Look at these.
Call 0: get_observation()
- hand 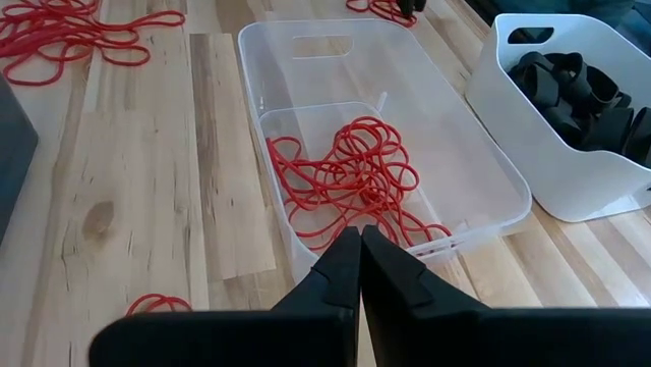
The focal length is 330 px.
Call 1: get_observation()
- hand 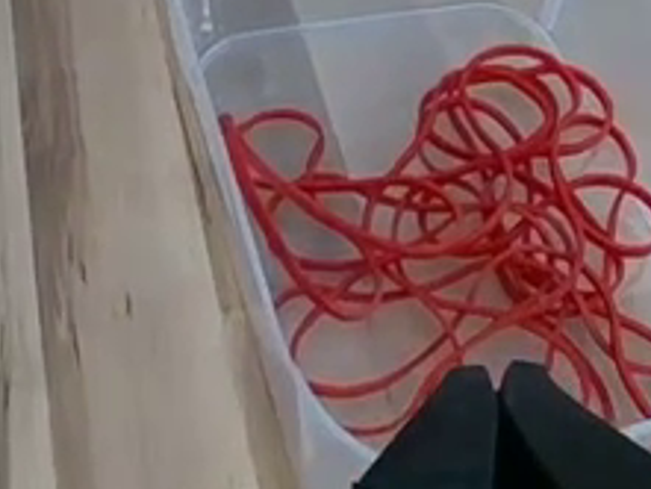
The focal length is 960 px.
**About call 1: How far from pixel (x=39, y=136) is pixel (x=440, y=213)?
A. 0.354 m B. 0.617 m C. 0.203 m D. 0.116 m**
D

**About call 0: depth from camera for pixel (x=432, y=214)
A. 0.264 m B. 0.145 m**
A

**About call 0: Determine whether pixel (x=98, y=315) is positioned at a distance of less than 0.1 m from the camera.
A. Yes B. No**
B

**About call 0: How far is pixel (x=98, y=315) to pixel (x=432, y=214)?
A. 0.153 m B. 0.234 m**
B

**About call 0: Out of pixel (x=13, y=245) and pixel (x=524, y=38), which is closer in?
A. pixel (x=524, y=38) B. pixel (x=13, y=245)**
B

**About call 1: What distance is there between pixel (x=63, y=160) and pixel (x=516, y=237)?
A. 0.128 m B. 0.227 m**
A

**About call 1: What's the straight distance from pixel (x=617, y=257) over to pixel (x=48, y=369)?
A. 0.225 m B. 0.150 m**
B

